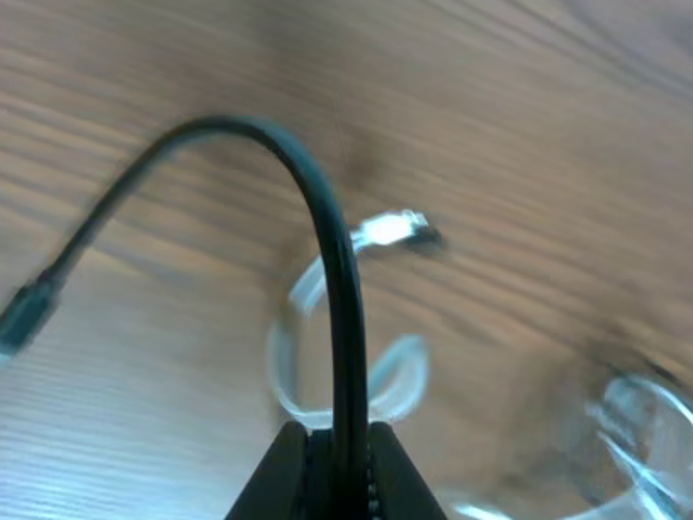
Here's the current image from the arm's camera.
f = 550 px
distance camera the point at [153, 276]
Close to 27.4 cm.
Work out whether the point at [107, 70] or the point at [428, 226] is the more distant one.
The point at [428, 226] is deeper.
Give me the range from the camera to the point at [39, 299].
I'd say 25.7 cm.
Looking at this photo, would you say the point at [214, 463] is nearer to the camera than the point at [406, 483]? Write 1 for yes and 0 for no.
0
